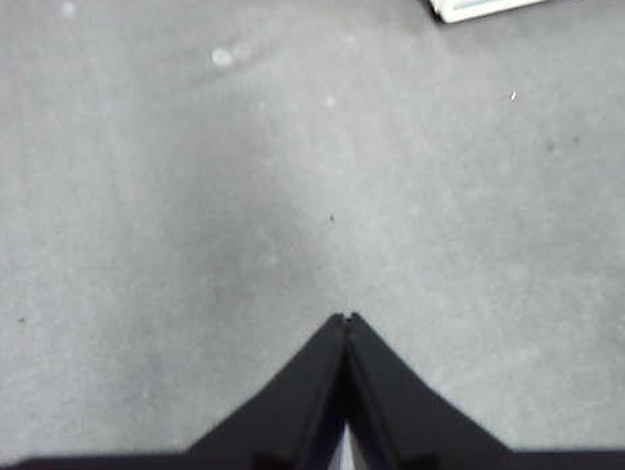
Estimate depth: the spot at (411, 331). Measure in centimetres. 42.2
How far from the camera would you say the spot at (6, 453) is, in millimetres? 384
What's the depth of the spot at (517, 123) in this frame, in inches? 19.4
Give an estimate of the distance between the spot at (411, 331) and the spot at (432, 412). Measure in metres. 0.340
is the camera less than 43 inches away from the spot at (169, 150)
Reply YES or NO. YES
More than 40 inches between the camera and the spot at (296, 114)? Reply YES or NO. NO
